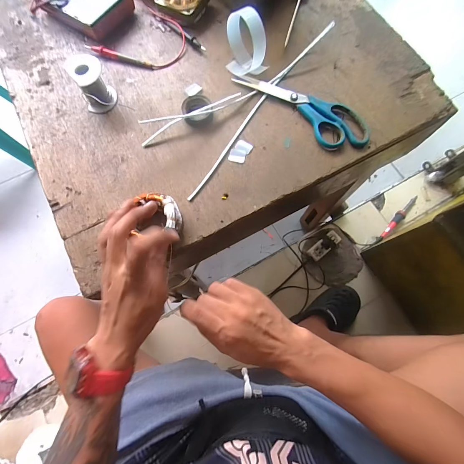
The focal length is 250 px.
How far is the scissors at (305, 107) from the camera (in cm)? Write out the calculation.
Edges: (232, 79), (368, 142)
Real span parallel to the image plane: about 23.7 cm
Span in pixels = sqrt((368 - 232)^2 + (142 - 79)^2) = 150 px
Distance from the camera = focal length * real span / span in pixels = 250 * 23.7 / 150 = 39.5 cm
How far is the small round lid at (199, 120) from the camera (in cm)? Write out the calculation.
Edges: (196, 94), (196, 127)
Real span parallel to the image plane: about 5.2 cm
Span in pixels = 127 - 94 = 33 px
Distance from the camera = focal length * real span / span in pixels = 250 * 5.2 / 33 = 39.4 cm
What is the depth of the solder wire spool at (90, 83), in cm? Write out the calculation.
Edges: (75, 54), (108, 111)
Real span parallel to the image plane: about 10.0 cm
Span in pixels = sqrt((108 - 75)^2 + (111 - 54)^2) = 66 px
Distance from the camera = focal length * real span / span in pixels = 250 * 10.0 / 66 = 37.9 cm
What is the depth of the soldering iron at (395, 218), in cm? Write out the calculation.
Edges: (417, 196), (374, 243)
Real span parallel to the image plane: about 21.1 cm
Span in pixels = sqrt((417 - 374)^2 + (243 - 196)^2) = 64 px
Distance from the camera = focal length * real span / span in pixels = 250 * 21.1 / 64 = 82.4 cm
